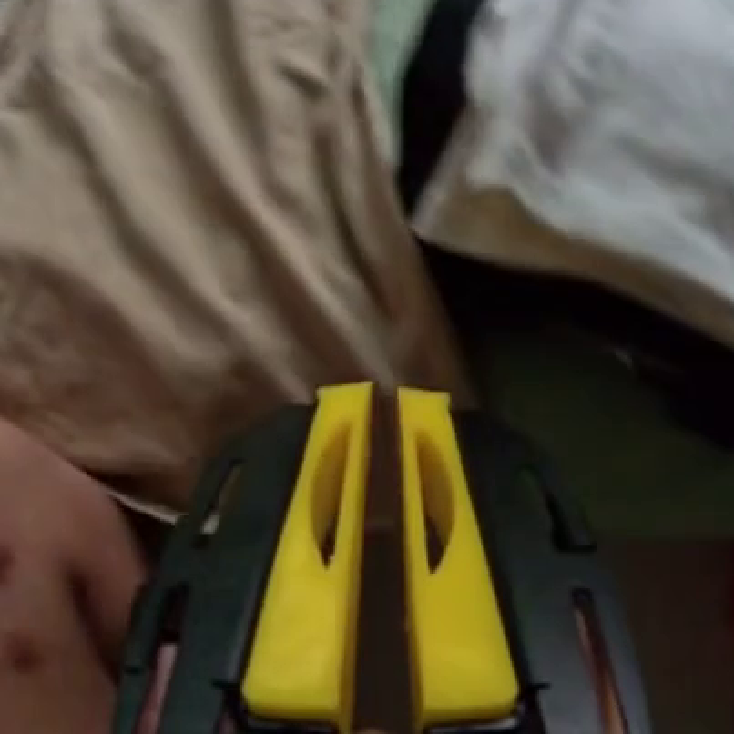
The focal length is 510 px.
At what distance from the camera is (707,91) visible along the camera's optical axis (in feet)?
0.627

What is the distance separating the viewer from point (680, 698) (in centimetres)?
73.2

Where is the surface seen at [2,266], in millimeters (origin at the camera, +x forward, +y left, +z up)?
(292, 245, 71)

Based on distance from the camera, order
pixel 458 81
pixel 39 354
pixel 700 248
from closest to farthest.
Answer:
1. pixel 700 248
2. pixel 458 81
3. pixel 39 354

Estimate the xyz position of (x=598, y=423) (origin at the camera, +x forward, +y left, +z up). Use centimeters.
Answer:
(30.0, -14.7, -3.4)

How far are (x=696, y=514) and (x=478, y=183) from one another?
0.316 m

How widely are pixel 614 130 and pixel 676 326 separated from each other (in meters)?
0.102

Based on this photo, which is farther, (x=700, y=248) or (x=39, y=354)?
(x=39, y=354)

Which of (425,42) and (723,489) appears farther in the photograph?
(723,489)

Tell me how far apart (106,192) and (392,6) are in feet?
0.895

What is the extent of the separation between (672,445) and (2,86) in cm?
59.3

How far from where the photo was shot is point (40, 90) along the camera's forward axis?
0.335 m

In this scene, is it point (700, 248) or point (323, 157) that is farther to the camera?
point (323, 157)

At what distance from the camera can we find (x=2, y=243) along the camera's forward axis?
29.6cm

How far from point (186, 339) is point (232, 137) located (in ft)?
0.480

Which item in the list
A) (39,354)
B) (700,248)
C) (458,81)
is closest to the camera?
(700,248)

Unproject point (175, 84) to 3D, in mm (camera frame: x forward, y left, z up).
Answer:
(341, 146, 214)

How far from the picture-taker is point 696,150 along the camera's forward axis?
187mm

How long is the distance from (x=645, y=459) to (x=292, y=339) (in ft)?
0.804

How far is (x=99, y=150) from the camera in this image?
0.321 m

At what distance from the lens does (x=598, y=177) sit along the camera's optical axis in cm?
18.9

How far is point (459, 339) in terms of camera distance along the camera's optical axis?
29.0 centimetres

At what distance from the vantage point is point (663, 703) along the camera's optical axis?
728 millimetres
